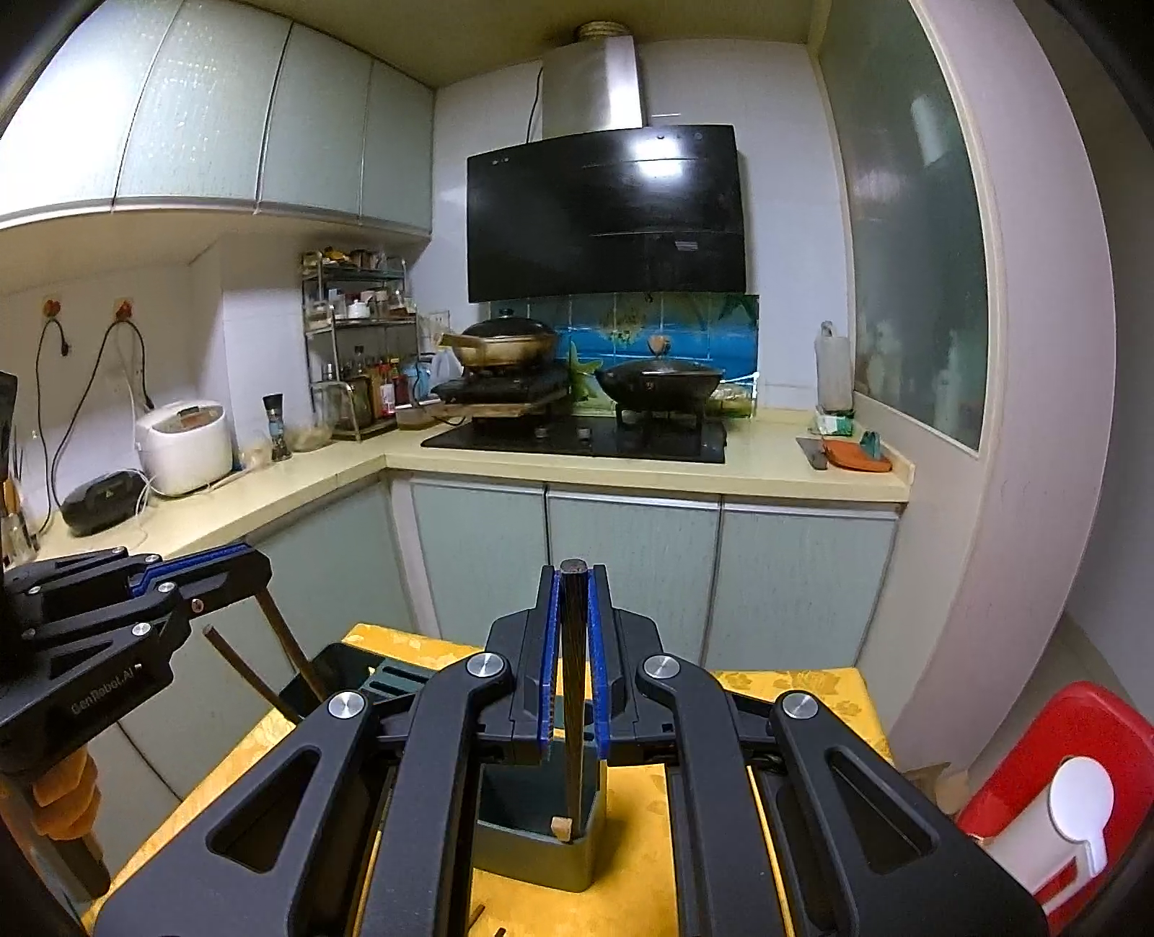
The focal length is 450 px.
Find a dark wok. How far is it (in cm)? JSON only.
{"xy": [663, 385], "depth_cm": 93.4}
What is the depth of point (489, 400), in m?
1.061
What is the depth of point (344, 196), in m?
0.980
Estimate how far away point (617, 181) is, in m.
1.051
